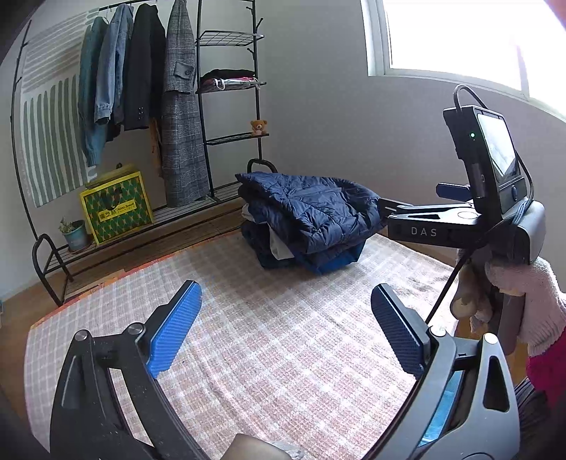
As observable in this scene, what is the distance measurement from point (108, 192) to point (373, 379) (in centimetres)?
108.8

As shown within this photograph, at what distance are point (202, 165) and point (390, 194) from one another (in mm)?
954

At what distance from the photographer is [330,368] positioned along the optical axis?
29.8cm

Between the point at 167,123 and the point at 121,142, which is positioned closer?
the point at 167,123

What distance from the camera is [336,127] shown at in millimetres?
1197

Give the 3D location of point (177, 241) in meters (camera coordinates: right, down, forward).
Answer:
(-0.633, 0.095, 1.206)

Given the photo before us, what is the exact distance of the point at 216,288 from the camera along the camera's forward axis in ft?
1.535

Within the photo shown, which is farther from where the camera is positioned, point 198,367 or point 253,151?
point 253,151

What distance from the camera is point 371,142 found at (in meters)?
1.042

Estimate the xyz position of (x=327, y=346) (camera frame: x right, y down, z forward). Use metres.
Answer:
(0.078, 0.212, 0.339)

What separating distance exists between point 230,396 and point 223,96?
1589mm

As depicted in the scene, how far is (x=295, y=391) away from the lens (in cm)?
26.6

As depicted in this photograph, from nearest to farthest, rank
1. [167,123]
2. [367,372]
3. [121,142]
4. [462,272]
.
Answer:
[462,272]
[367,372]
[167,123]
[121,142]

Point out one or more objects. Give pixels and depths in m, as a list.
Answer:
- folded navy quilted jacket [311,208]: 0.461 m
- pink checked rug [247,336]: 0.362 m

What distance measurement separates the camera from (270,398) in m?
0.255

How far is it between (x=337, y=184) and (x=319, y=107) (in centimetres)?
88.9

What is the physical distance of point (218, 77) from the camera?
83.7 cm

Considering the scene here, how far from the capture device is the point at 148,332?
6.5 cm
